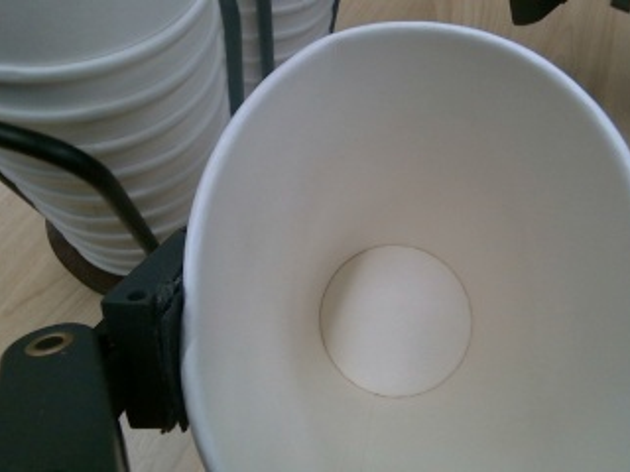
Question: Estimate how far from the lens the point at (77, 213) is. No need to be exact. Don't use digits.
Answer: sixteen centimetres

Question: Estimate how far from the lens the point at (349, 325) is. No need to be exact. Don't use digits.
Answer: fifteen centimetres

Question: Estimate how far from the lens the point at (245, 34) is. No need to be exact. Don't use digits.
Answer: twenty centimetres

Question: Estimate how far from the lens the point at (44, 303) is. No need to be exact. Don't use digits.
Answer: twenty-two centimetres

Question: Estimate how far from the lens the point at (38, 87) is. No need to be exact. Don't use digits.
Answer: eleven centimetres

